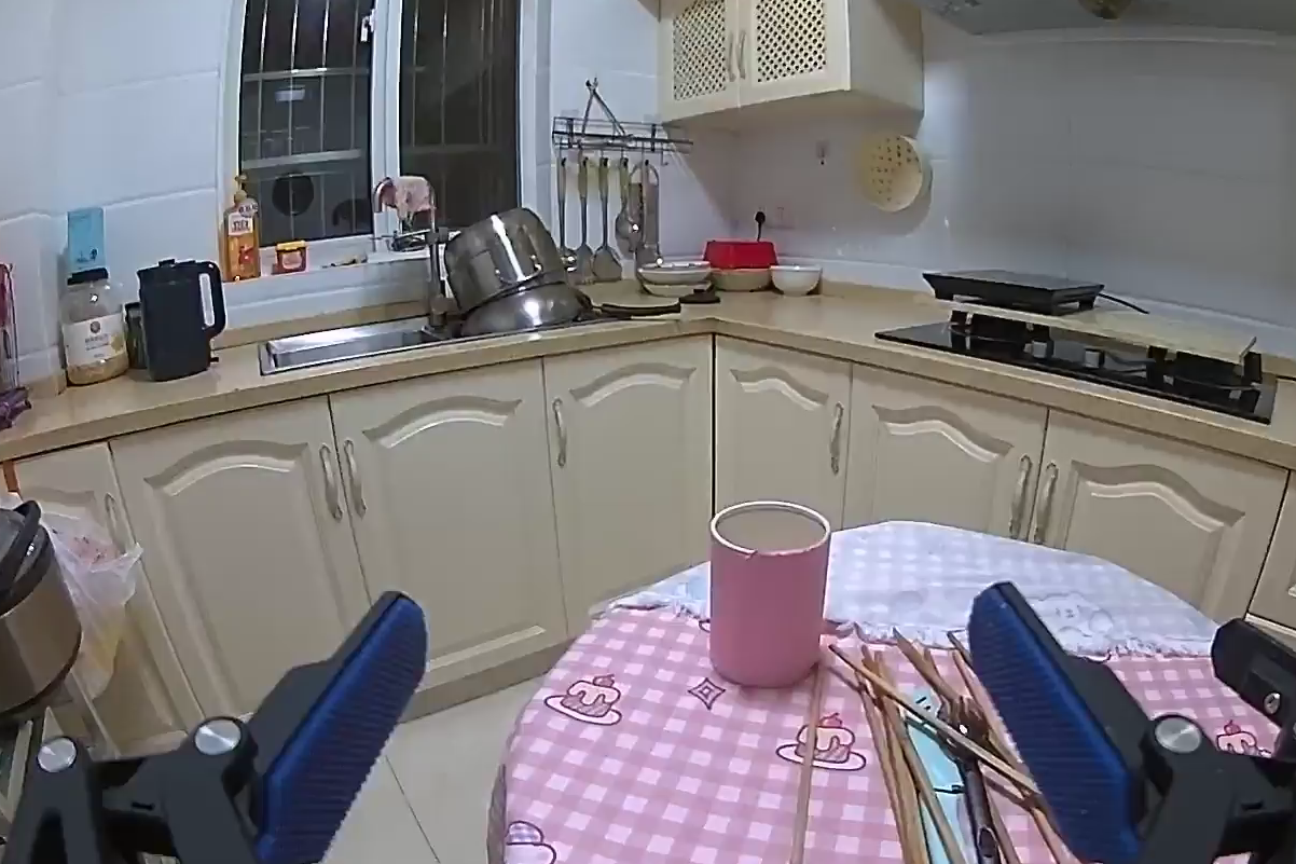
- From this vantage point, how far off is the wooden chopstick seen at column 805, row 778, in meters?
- 0.342m.
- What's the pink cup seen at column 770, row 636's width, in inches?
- 3.0in.
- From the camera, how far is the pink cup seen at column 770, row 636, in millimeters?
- 419mm.
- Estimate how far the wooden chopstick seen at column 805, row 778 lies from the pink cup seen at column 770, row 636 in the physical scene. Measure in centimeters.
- 10.2cm.
